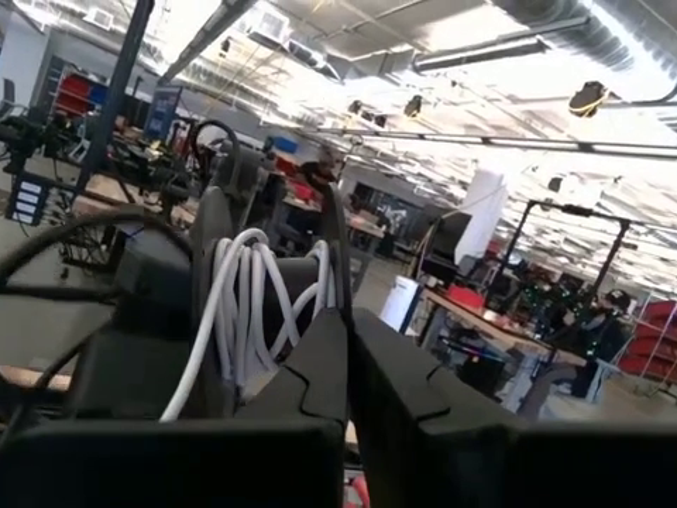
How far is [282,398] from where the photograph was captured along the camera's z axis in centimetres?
6.1

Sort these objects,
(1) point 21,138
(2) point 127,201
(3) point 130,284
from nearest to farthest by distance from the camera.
(3) point 130,284, (1) point 21,138, (2) point 127,201

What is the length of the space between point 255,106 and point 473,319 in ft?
12.690

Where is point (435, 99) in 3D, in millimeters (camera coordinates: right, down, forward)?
(1168, -1897, 5643)

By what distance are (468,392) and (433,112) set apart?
19.638 feet

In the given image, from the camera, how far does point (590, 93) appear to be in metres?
4.272

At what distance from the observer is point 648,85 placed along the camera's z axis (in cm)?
367.5

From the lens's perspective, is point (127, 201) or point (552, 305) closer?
point (127, 201)

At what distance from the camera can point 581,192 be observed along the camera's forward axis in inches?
203.61

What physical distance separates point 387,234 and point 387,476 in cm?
559.4

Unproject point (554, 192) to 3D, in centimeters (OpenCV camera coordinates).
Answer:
(237.2, -67.9, 518.4)

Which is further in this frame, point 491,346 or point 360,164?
point 360,164

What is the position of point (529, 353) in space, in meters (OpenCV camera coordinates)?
(1.320, 0.693, 3.267)

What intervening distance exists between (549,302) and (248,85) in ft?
13.869

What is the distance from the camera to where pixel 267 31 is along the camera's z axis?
541.6cm

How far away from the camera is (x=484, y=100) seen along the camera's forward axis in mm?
5460

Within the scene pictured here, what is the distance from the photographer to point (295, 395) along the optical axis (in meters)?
0.063

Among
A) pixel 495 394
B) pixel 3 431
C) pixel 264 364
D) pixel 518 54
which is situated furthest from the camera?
pixel 518 54

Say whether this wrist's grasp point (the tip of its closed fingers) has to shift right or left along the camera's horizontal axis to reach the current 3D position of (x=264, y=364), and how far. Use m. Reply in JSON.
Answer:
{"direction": "left", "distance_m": 0.022}

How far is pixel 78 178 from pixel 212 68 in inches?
157.02

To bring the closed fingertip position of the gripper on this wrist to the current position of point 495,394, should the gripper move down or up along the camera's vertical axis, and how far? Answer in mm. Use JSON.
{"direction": "down", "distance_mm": 1059}

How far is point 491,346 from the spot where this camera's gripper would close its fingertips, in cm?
379.1

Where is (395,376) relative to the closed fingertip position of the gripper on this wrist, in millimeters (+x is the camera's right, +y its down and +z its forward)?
(8, 1, -40)

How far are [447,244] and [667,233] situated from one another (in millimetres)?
2526

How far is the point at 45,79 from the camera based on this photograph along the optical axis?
4615 mm

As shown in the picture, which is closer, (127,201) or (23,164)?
(23,164)

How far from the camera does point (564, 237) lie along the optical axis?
4.323 m
